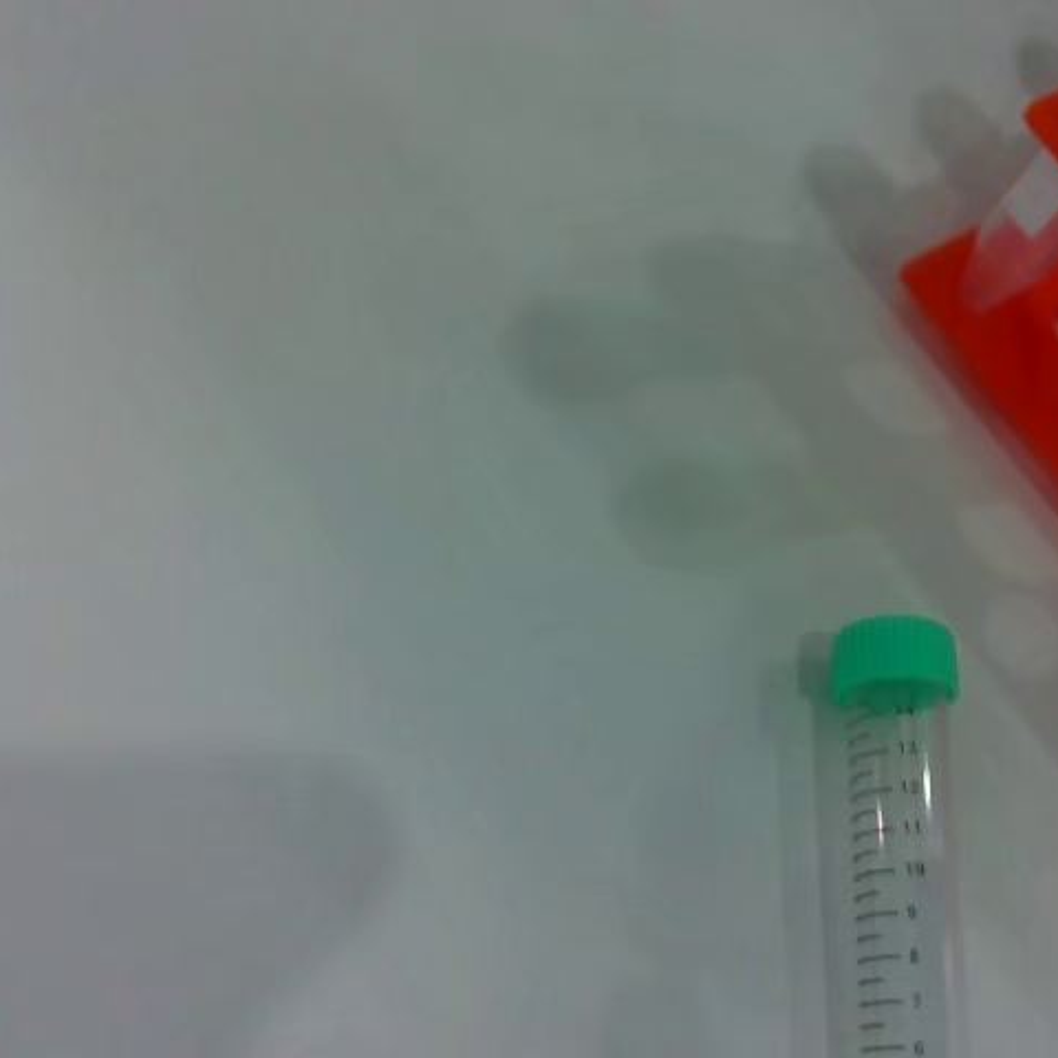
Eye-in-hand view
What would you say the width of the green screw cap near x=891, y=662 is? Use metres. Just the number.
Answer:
0.020
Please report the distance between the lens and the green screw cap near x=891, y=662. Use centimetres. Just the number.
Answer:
21.1
